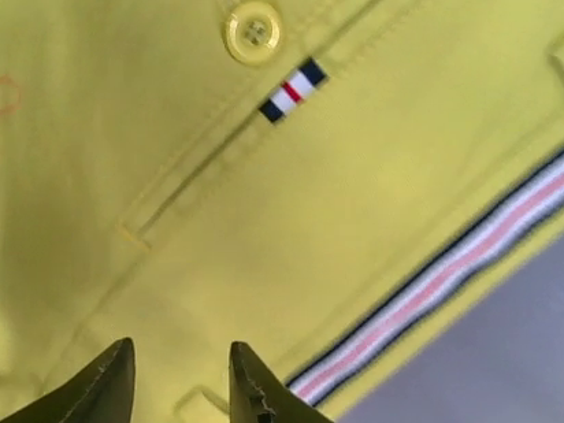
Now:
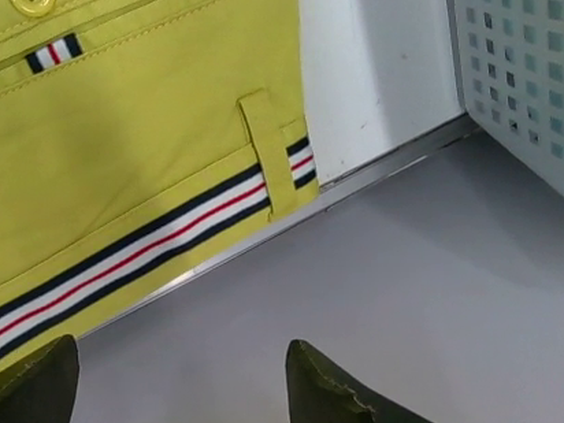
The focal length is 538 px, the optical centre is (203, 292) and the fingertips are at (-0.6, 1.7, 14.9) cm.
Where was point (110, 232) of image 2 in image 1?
[400, 269]
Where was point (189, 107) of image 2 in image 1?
[479, 89]
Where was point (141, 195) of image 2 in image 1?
[432, 216]
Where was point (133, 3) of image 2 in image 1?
out of view
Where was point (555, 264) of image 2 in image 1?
out of view
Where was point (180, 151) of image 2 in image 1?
[473, 148]
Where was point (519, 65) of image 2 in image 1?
out of view
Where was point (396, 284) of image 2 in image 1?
out of view
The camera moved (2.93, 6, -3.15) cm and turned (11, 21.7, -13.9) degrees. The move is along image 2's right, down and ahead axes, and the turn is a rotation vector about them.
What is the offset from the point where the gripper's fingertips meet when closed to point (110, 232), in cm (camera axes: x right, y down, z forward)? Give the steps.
Same point in image 1: (400, 269)
Lens distortion: small
Without the rotation = (400, 269) rotated by (-11, -21.7, 13.9) degrees = (178, 393)
Shift in y = 393 - 232 = 161 px
Pixels from centre = 393 - 292 = 101 px
Depth = (focal length × move down - pixels from centre × move ahead) / shift = (538 × 6 - 101 × (-3.15)) / 161 = (3228 - (-318.15)) / 161 = 3546.15 / 161 = 22.0 cm
Right of the camera = (x - centre x) × depth / focal length = (110 - 203) × 22.0 / 538 = -3.8 cm
Down from the camera = (y - centre y) × depth / focal length = (232 - 292) × 22.0 / 538 = -2.5 cm
From the fingertips = (right, down, depth) - fingertips = (-3.8, -2.5, 22.0) - (-0.6, 1.7, 14.9) = (-3.2, -4.2, 7.1) cm
Between the fingers? no
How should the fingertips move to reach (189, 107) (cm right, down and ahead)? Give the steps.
Same point in image 1: (479, 89)
Lens distortion: small
Without the rotation = (479, 89) rotated by (-11, -21.7, 13.9) degrees = (272, 254)
Shift in y = 254 - 107 = 147 px
Pixels from centre = 254 - 292 = -38 px
Depth = (focal length × move down - pixels from centre × move ahead) / shift = (538 × 6 - (-38) × (-3.15)) / 147 = (3228 - 119.7) / 147 = 3108.3 / 147 = 21.1 cm
Right of the camera = (x - centre x) × depth / focal length = (189 - 203) × 21.1 / 538 = -0.5 cm
Down from the camera = (y - centre y) × depth / focal length = (107 - 292) × 21.1 / 538 = -7.3 cm
From the fingertips = (right, down, depth) - fingertips = (-0.5, -7.3, 21.1) - (-0.6, 1.7, 14.9) = (0.1, -9.0, 6.2) cm
Between the fingers? no
